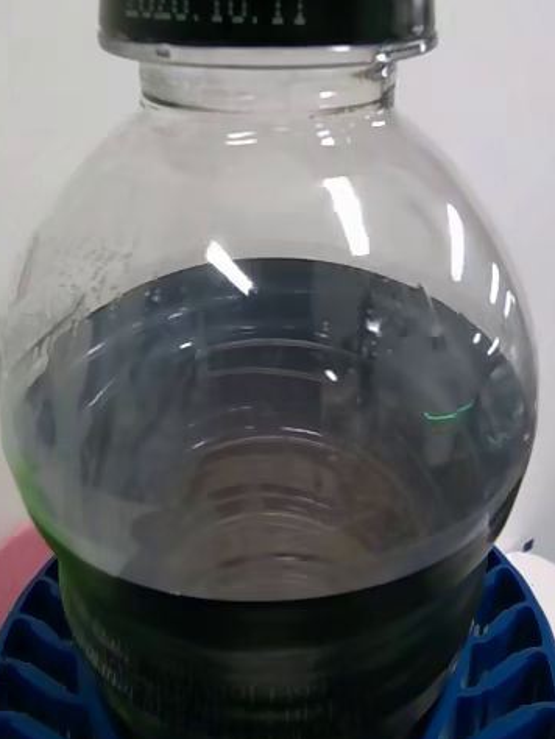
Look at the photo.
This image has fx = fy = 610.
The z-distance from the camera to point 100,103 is 33.3 cm.
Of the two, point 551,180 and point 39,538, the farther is point 551,180.
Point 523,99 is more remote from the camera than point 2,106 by 26.0 cm.
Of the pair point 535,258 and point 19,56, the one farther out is point 535,258.
